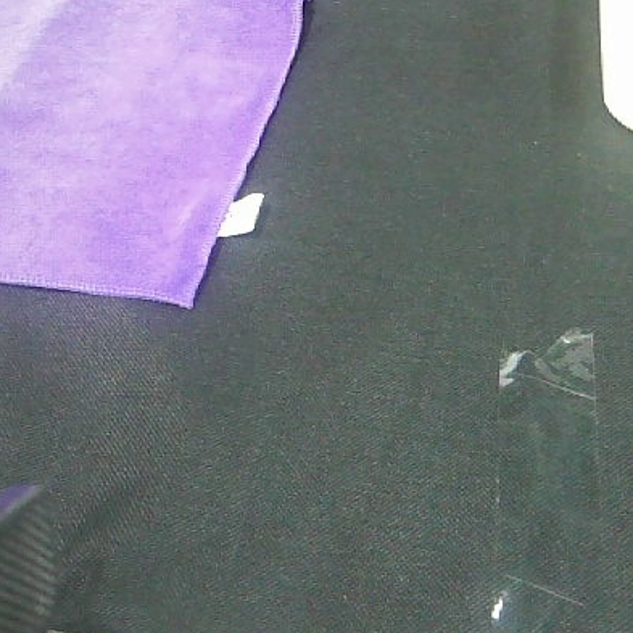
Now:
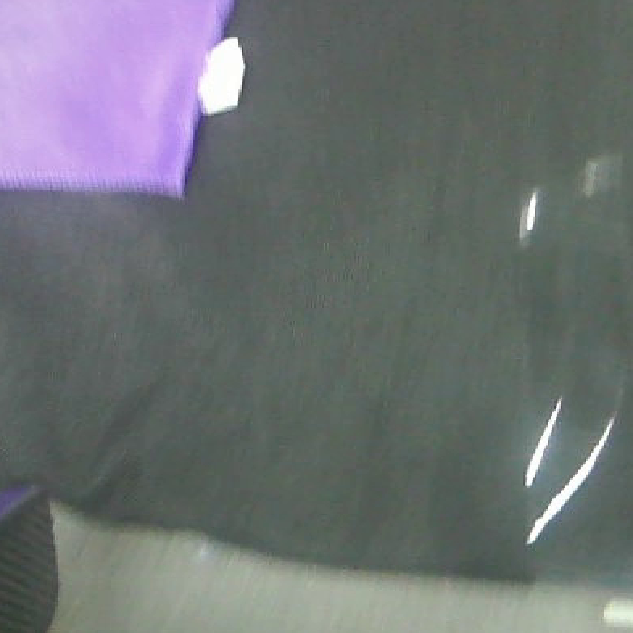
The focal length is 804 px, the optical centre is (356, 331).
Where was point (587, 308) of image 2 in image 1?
[558, 461]
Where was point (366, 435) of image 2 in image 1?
[335, 560]
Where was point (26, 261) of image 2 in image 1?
[30, 357]
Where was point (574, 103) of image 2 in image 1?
[556, 279]
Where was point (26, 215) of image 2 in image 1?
[39, 315]
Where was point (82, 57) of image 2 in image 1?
[119, 187]
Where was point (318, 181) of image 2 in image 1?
[318, 317]
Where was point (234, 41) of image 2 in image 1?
[254, 195]
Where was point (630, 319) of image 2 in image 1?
[598, 476]
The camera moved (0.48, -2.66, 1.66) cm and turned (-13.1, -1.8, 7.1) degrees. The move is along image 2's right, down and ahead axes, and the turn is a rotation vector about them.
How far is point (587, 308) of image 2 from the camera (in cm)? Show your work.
Same point in image 1: (558, 461)
Lens distortion: small
Corrected for the turn = (558, 461) rotated by (13.1, 1.8, -7.1) degrees = (587, 249)
Disparity in y = 249 - 308 = -59 px
Pixels from centre = 249 - 331 = -82 px
Depth = (focal length * move down - pixels from centre * move ahead) / disparity = (804 * (-2.66) - (-82) * 1.66) / (-59) = (-2138.64 - (-136.12)) / (-59) = -2002.52 / (-59) = 33.9 cm
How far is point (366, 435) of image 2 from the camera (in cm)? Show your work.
Same point in image 1: (335, 560)
Lens distortion: small
Corrected for the turn = (335, 560) rotated by (13.1, 1.8, -7.1) degrees = (377, 370)
Disparity in y = 370 - 435 = -65 px
Pixels from centre = 370 - 331 = 39 px
Depth = (focal length * move down - pixels from centre * move ahead) / disparity = (804 * (-2.66) - 39 * 1.66) / (-65) = (-2138.64 - 64.74) / (-65) = -2203.38 / (-65) = 33.9 cm
